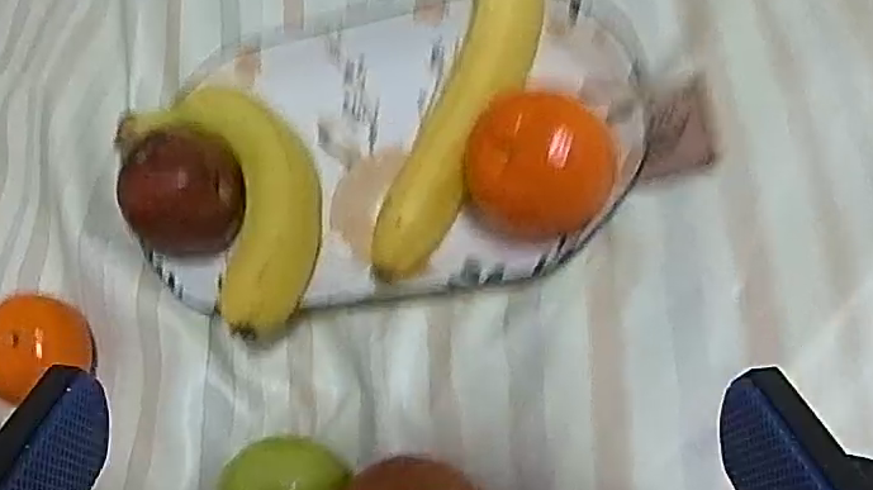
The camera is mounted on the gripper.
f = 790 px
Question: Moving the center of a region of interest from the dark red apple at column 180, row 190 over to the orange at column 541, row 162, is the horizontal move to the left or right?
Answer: right

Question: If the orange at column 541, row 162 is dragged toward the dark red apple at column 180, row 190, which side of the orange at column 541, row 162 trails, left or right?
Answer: right

